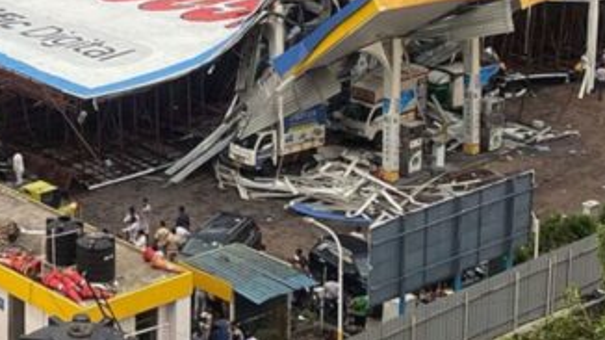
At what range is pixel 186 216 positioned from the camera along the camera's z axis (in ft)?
119

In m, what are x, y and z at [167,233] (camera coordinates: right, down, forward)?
(-2.51, 1.18, 33.80)

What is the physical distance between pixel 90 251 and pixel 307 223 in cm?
964

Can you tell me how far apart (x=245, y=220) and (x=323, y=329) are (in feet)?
12.9

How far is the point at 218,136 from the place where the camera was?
4022 centimetres

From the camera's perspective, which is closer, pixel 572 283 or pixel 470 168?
pixel 572 283

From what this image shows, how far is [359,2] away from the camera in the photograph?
121 feet

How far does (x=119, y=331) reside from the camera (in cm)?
2686

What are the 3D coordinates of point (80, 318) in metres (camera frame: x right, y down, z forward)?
(-3.20, 2.14, 26.17)

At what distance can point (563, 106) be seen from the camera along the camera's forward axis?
152 ft

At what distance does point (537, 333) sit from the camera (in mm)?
23952

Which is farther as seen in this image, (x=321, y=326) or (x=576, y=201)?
(x=576, y=201)

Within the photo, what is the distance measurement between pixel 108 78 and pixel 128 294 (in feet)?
34.5

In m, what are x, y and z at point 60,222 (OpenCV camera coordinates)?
(-3.98, 0.85, 29.77)

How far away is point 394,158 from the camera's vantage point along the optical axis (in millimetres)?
39826

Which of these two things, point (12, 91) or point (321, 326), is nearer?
point (321, 326)

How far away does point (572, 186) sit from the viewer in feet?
133

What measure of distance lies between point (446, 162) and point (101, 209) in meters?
8.40

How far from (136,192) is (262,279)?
9118 millimetres

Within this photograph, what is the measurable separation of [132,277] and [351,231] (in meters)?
8.64

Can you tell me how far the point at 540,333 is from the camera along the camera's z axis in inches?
940
